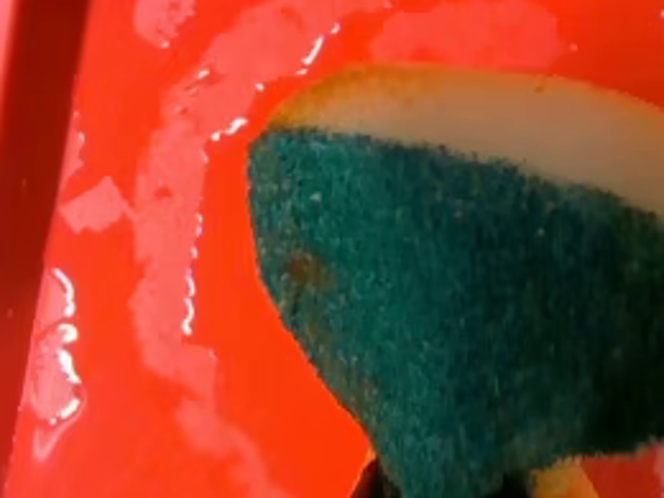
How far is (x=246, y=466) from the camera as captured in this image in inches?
8.69

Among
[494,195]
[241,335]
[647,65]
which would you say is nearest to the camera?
[494,195]

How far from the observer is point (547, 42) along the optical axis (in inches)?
7.24

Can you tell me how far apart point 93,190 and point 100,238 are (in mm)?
12

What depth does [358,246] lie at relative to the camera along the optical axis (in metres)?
0.076

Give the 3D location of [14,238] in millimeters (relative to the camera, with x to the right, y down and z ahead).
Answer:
(-69, -3, 193)

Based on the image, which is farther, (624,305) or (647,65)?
(647,65)

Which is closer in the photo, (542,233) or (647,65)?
(542,233)

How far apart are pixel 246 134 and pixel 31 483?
0.106m

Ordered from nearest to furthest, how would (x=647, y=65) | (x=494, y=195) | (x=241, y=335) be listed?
(x=494, y=195) < (x=647, y=65) < (x=241, y=335)

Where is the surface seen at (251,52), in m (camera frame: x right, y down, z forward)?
(-0.017, -0.044, 0.185)

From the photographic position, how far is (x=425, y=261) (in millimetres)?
75

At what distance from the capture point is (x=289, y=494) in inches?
8.81

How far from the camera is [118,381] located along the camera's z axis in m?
0.213

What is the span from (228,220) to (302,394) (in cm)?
4.9

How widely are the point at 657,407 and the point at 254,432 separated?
153 millimetres

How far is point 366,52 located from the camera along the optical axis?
0.608 ft

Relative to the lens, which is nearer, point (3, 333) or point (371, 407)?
point (371, 407)

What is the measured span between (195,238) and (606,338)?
0.454 ft

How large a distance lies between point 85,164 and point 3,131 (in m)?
0.020

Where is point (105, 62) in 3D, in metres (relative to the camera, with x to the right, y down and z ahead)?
(-0.048, -0.041, 0.187)

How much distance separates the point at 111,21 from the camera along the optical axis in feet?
0.603

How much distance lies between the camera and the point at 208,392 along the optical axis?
0.213 m
